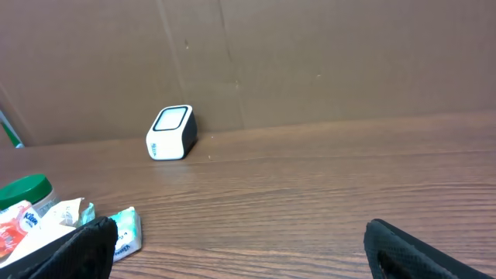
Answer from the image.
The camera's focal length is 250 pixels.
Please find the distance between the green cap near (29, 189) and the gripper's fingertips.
about 431 millimetres

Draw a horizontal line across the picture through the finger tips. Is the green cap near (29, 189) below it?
no

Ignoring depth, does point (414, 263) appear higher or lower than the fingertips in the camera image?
lower

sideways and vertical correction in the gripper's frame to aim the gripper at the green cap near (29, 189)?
left by 327 millimetres and down by 155 millimetres

